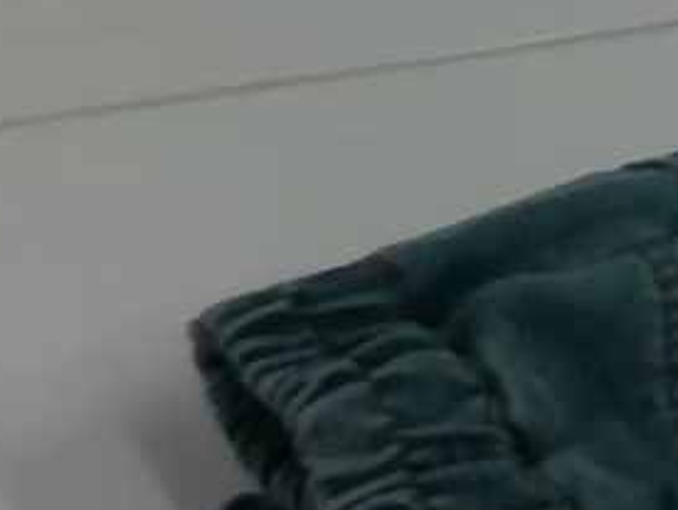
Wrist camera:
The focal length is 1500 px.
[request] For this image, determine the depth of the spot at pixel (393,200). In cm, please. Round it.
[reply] 38 centimeters
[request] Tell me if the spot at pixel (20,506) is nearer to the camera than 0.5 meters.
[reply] Yes
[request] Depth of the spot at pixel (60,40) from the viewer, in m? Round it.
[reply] 0.42 meters
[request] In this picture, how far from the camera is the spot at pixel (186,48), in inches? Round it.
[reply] 17 inches
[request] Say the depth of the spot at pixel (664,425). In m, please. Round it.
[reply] 0.31 meters
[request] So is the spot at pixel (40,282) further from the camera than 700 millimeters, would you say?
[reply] No
